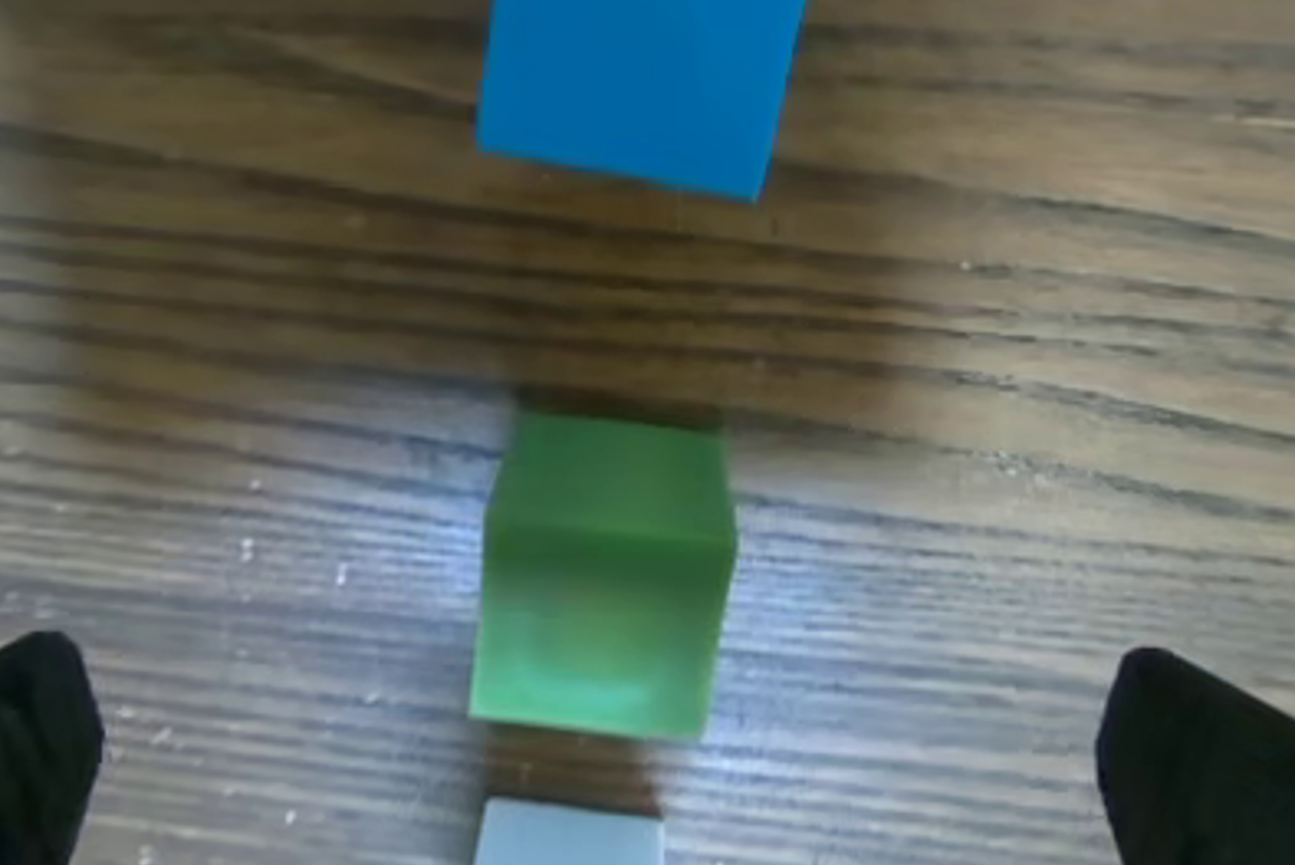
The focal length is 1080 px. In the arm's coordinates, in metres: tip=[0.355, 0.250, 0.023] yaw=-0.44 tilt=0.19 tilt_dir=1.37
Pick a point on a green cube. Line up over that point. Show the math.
Green cube: at (612, 541)
Going straight down, the gripper lands at: (600, 622)
Offset right in the image ≈ 0.001 m
Offset up in the image ≈ 0.010 m
Image right, in the arm's axes = (cos(yaw), sin(yaw)) = (cos(-0.44), sin(-0.44)) = (0.905, -0.426)
Image up, in the arm's axes = (-sin(yaw), cos(yaw)) = (0.426, 0.905)
Move = offset right × image right + offset up × image up = 0.001 × (0.905, -0.426) + 0.010 × (0.426, 0.905) = (0.005, 0.009) m
Target = tip + move = (0.355, 0.250) + (0.005, 0.009) = (0.360, 0.259) m
Distance to move = √(0.005² + 0.009²) = 0.010 m
Lined up before moving (within 0.02 m)? 0.010 < 0.02, so yes
